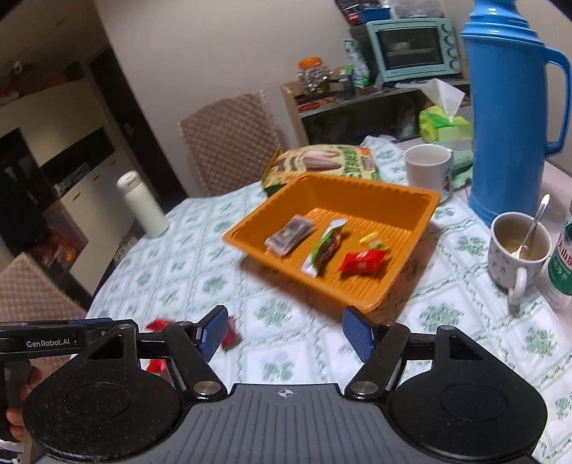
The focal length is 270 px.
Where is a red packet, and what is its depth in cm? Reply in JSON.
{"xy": [363, 263], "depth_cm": 33.7}
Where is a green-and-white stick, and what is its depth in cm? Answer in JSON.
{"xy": [325, 247], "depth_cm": 38.3}
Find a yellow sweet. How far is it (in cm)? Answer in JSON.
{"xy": [371, 241], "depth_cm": 38.0}
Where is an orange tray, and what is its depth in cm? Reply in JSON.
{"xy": [393, 200], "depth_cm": 38.1}
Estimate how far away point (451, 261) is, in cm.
31.2
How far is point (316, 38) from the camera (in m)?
1.040
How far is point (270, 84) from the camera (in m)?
1.193
